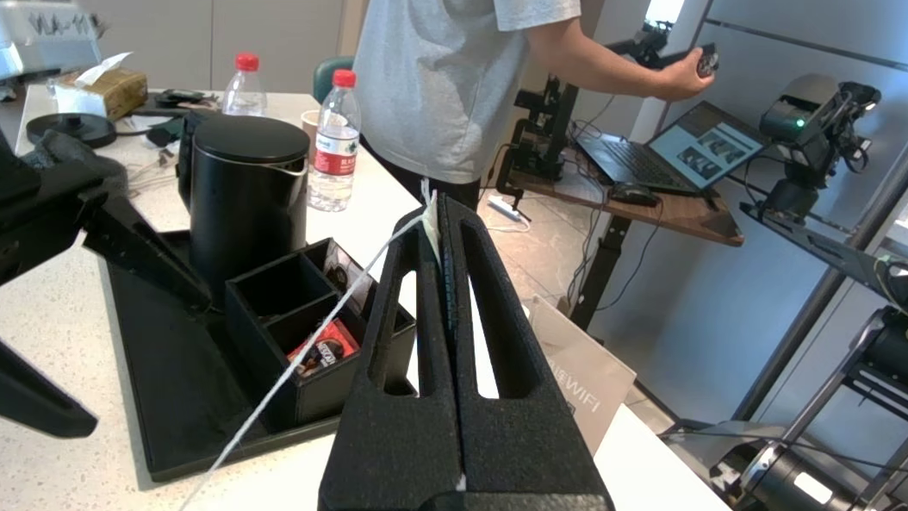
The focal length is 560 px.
- How long is the kettle at (249, 196) at its longest point? Round it.
- around 17 centimetres
- the kettle at (249, 196) how wide
Round it.
- around 12 centimetres
- How far is the black tray at (183, 395) away from the kettle at (249, 196)? Round it.
- around 20 centimetres
